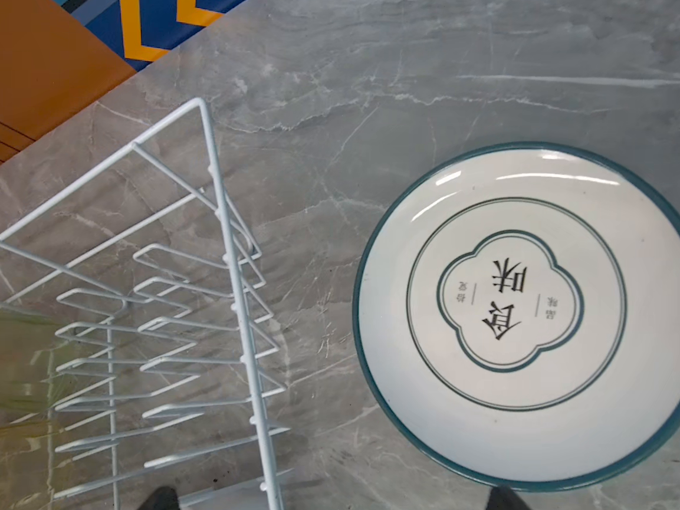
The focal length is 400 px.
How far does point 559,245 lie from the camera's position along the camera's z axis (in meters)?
0.23

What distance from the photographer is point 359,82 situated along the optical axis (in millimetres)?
342

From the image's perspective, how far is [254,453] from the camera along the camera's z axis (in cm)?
29.0

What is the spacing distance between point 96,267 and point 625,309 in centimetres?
46.1

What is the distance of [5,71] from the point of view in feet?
1.58

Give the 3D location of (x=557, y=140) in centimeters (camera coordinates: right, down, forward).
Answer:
(14.1, -6.9, 26.2)

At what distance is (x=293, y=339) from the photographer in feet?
0.99

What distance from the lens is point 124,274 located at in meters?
0.40

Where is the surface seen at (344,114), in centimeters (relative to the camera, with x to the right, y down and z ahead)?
(0.4, -10.9, 34.0)

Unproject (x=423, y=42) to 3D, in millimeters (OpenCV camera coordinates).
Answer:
(67, -158, 326)

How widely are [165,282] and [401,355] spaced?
23.5 centimetres

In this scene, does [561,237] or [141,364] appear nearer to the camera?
[561,237]

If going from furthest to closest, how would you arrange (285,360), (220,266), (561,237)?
(220,266)
(285,360)
(561,237)

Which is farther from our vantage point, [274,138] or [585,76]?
[274,138]

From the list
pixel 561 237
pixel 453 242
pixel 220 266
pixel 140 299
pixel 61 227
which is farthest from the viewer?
pixel 61 227

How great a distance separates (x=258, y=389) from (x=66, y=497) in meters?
0.29

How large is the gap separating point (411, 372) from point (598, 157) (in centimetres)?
15.2

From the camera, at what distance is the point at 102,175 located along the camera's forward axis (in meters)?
0.46

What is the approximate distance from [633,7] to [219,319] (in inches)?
14.28

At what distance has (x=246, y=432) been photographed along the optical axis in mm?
298

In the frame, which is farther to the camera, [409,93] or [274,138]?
[274,138]

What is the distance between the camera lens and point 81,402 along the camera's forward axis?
0.38 m

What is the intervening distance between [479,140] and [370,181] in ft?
0.27
